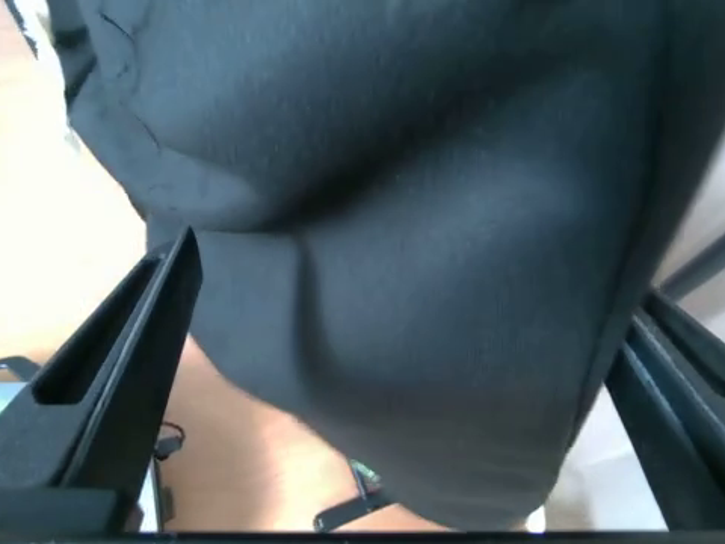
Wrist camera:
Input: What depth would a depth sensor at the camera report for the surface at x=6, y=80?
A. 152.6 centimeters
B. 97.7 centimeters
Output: A
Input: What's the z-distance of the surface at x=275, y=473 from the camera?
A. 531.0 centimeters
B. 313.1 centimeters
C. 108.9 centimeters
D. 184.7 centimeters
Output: C
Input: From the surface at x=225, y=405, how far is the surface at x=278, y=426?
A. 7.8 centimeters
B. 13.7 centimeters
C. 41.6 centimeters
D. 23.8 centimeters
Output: B
